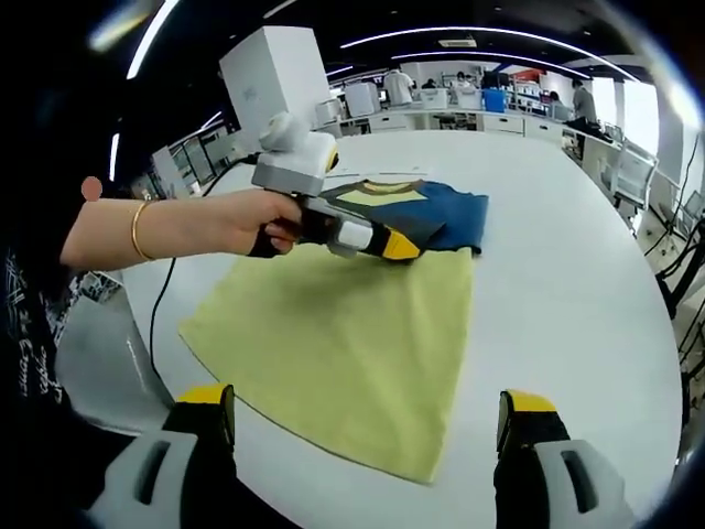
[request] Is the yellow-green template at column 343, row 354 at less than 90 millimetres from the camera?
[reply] No
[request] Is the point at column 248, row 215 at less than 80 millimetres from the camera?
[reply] No
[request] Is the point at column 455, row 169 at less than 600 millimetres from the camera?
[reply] Yes
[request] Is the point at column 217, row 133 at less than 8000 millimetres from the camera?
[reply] Yes
